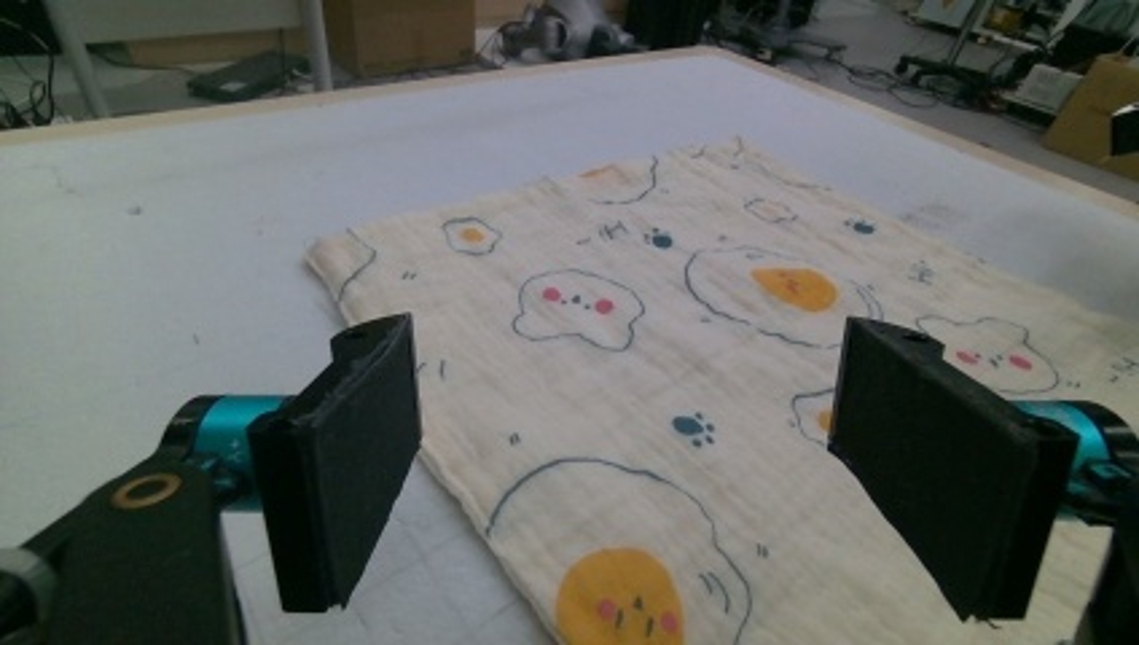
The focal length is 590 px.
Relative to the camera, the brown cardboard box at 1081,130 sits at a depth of 2445 millimetres.
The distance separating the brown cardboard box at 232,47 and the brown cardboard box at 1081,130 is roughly 3416 millimetres.
